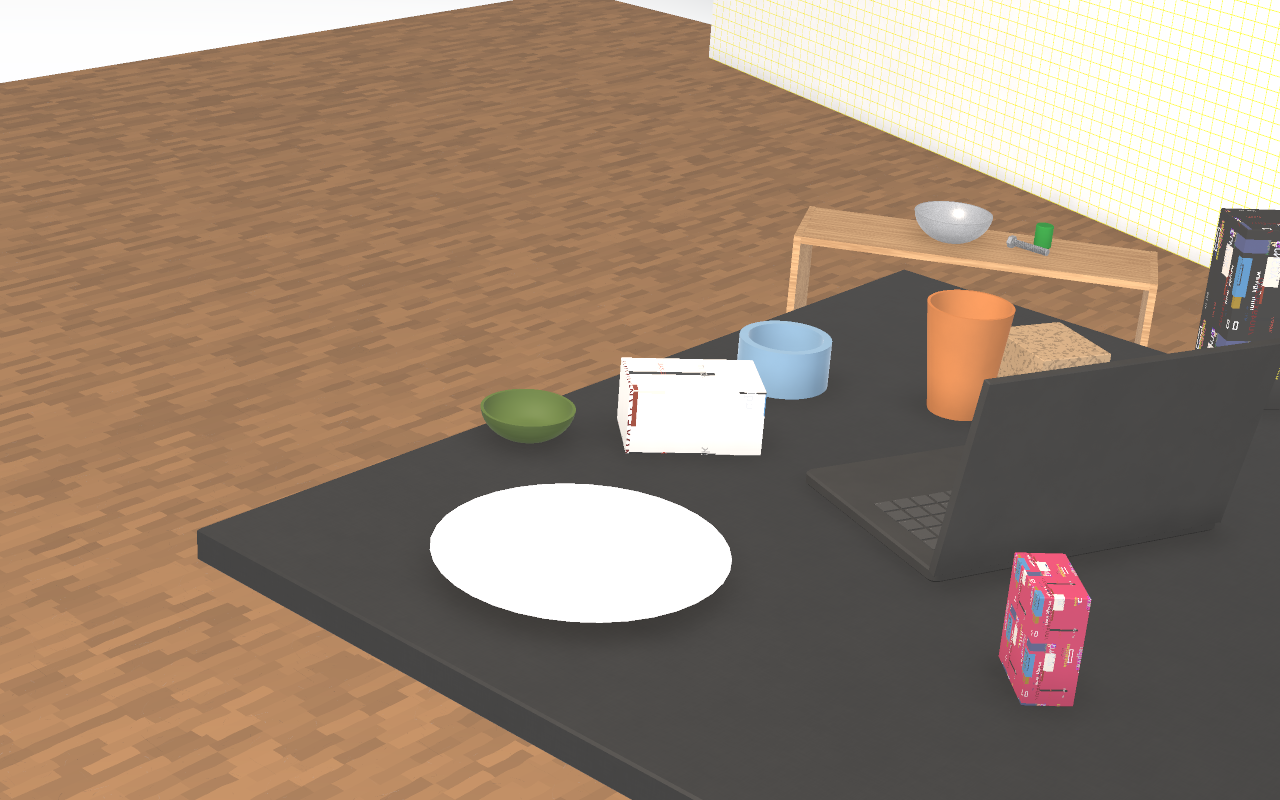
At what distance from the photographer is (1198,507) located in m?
1.781

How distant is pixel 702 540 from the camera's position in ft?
5.551

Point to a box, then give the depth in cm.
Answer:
(1044,629), 148.5 cm

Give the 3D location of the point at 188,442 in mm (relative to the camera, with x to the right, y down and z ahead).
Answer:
(-874, 82, 3951)

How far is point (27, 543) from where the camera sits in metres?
3.526

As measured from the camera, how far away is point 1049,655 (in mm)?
1494

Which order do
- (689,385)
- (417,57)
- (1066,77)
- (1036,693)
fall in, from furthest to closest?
1. (417,57)
2. (1066,77)
3. (689,385)
4. (1036,693)

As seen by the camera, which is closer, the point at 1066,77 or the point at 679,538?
the point at 679,538

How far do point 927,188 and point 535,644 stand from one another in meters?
4.507

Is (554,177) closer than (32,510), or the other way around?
(32,510)

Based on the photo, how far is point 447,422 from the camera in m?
4.122

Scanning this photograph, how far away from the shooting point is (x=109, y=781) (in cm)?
288.8

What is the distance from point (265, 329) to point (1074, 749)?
3.296 metres

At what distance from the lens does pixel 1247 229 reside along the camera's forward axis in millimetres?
2002

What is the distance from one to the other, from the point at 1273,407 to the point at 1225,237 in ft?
0.600

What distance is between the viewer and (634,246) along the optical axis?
5.227 m

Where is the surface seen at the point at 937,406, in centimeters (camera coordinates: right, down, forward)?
(29.3, 0.6, 200.7)

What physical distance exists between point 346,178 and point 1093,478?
4134mm
